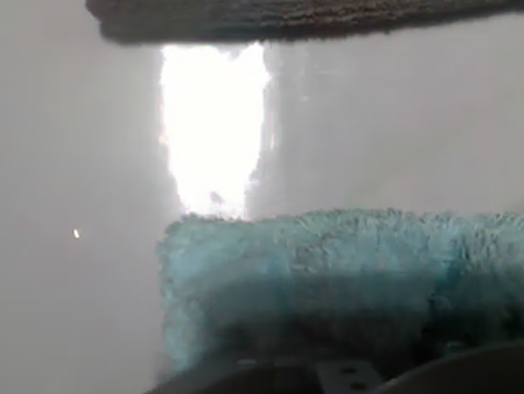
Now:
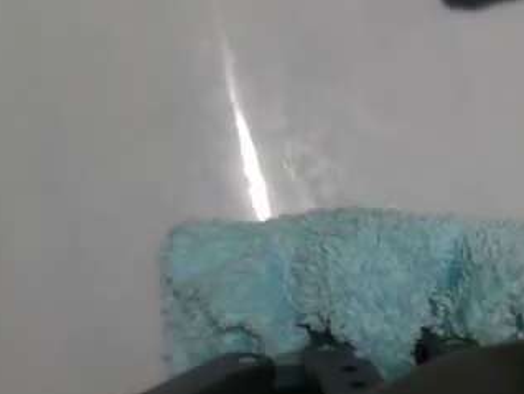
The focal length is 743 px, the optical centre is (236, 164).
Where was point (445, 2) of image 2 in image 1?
[103, 35]
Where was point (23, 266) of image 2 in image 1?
out of view
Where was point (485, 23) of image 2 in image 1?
[128, 59]
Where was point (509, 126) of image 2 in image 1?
[124, 148]
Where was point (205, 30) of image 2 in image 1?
out of view
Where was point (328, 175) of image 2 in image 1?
out of view
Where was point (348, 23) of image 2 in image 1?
[16, 35]
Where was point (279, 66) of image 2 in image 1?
out of view
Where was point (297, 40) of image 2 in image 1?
out of view
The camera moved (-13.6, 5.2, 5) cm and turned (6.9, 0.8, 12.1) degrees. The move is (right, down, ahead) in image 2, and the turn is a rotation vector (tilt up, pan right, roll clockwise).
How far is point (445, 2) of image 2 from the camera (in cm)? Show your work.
Match in image 1: (103, 35)
Lens distortion: small
Without the rotation = (103, 35) rotated by (-6.9, -0.8, -12.1) degrees = (79, 156)
Disparity in x = 79 − 445 = -366 px
Pixels from centre = 79 − 236 = -157 px
Depth = (focal length × move right − pixels from centre × move ahead) ÷ disparity = (743 × (-13.6) − (-157) × 5) ÷ (-366) = (-10104.8 − (-785)) ÷ (-366) = -9319.8 ÷ (-366) = 25.5 cm
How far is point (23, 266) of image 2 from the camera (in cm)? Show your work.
Match in image 1: out of view, so can't triangulate
Depth by eye ≈ 24.0 cm
